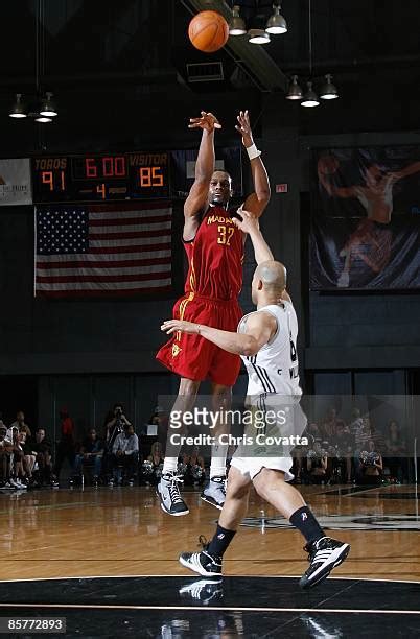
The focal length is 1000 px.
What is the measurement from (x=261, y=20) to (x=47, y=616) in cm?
1487

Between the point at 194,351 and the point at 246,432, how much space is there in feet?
4.07

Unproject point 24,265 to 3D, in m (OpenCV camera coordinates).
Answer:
(-4.71, -1.37, 25.42)

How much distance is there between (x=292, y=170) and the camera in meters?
24.0

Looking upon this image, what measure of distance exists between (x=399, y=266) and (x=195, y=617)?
715 inches

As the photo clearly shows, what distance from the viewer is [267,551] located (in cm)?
884

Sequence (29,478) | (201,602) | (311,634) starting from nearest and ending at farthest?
(311,634) < (201,602) < (29,478)

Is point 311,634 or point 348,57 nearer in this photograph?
point 311,634

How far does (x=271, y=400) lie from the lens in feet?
21.5

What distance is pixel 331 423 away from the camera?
69.2 feet

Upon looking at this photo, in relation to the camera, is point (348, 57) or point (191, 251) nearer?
point (191, 251)

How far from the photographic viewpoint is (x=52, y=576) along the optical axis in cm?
727

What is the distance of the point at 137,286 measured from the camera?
24.6 m

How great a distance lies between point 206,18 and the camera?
8.90 m

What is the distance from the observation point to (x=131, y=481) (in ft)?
73.0

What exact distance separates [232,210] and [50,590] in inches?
128

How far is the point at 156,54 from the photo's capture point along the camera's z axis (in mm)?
24750

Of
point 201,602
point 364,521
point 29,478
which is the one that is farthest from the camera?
point 29,478

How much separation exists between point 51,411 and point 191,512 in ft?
38.7

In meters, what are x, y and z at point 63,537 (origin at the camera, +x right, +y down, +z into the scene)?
(-1.52, 2.26, 10.38)

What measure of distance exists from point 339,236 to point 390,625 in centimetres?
1839

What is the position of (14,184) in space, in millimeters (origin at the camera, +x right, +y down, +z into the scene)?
(-4855, -3353, 24781)

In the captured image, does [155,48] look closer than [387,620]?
No
